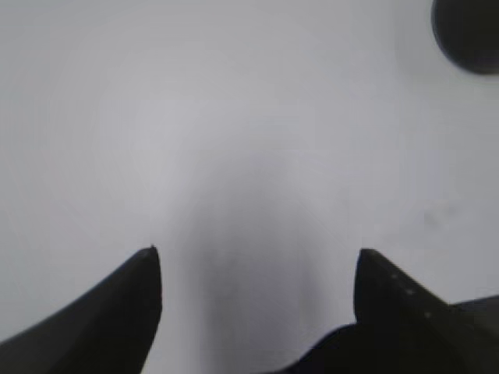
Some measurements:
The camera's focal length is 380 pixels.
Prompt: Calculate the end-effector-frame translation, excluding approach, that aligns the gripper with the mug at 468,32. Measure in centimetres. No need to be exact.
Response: 16 centimetres right; 7 centimetres up

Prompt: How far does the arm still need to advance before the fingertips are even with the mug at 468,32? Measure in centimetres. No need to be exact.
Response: 21 centimetres

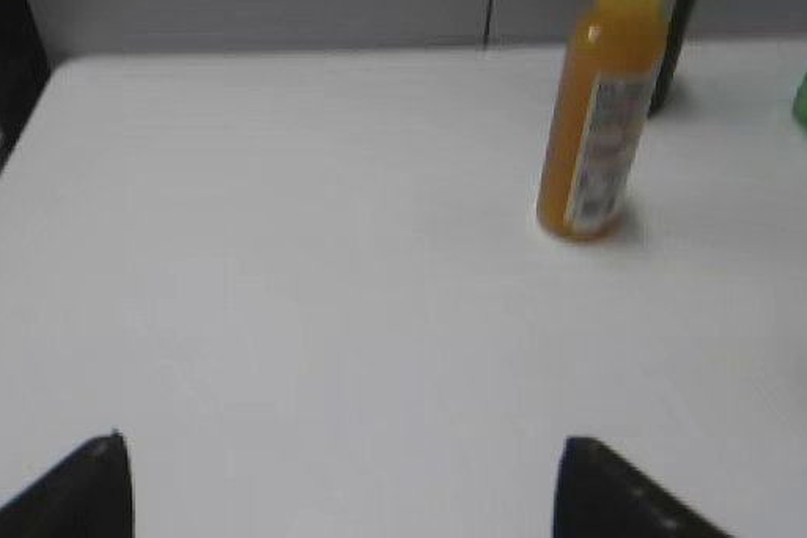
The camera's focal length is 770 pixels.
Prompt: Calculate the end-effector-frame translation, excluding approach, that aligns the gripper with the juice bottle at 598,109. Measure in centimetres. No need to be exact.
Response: 15 centimetres right; 1 centimetre up

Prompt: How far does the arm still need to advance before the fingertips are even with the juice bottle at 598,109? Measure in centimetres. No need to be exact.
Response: 36 centimetres

